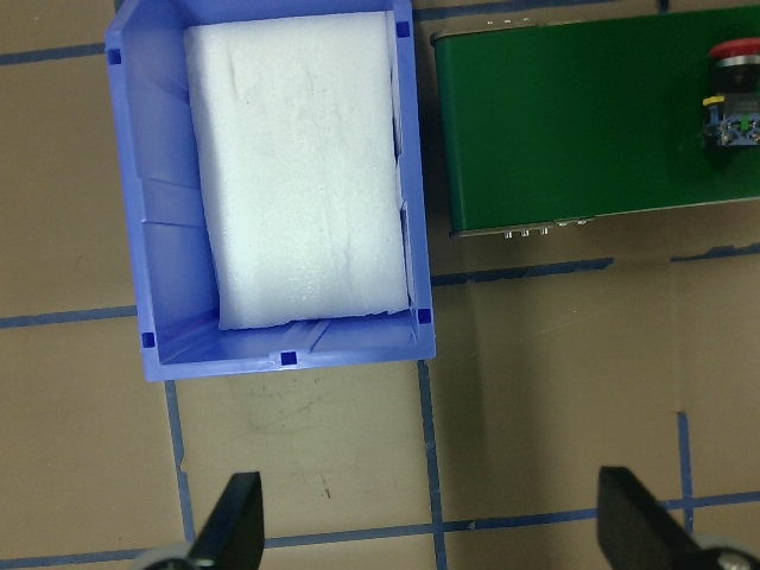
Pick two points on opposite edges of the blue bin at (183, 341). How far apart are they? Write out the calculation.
Physical span: about 20.1 cm
Edge pixels: (124, 191), (420, 171)
Span in the image = sqrt((420 - 124)^2 + (191 - 171)^2) = 297 px
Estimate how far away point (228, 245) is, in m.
0.48
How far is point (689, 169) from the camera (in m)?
0.43
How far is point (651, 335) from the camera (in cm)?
51.7
